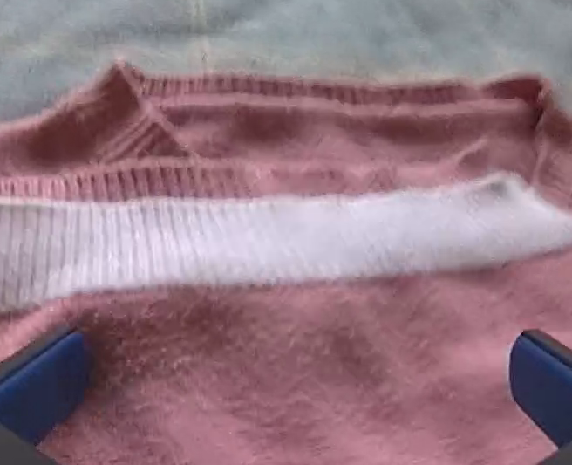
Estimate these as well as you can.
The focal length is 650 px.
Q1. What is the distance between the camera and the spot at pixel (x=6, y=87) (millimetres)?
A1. 224

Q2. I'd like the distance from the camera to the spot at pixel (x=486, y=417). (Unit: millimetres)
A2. 167

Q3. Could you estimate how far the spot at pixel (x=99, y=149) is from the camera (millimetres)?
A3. 206

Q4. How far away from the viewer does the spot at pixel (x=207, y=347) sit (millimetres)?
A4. 159

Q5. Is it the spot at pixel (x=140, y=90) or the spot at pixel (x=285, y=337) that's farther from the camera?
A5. spot at pixel (x=140, y=90)

